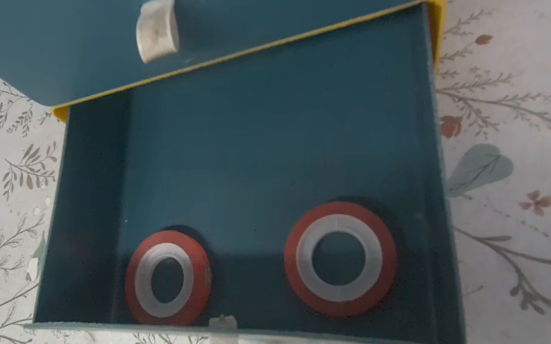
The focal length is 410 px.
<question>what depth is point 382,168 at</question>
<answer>The camera is 8.9 in from point 382,168.</answer>
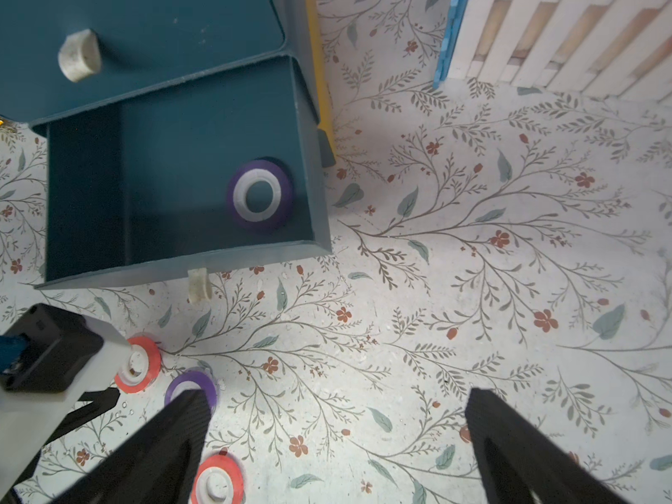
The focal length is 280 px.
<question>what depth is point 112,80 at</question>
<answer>The camera is 6.3 in from point 112,80.</answer>
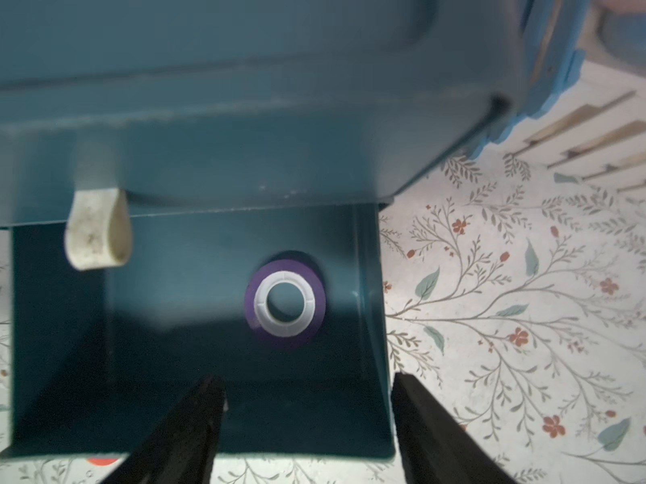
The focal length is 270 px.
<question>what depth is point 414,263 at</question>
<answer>The camera is 10.4 in from point 414,263.</answer>
